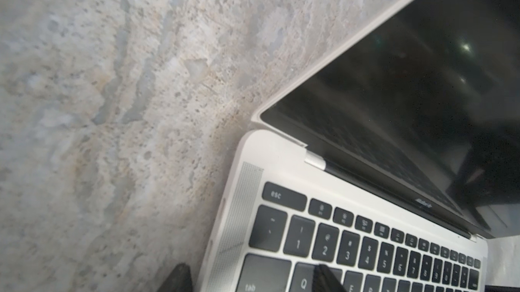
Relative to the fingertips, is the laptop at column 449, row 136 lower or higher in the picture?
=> In the picture, the laptop at column 449, row 136 appears higher than the fingertips.
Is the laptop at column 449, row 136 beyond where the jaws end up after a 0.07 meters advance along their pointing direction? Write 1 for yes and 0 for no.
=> 0
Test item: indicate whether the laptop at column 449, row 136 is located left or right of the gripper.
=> I'm going with right.
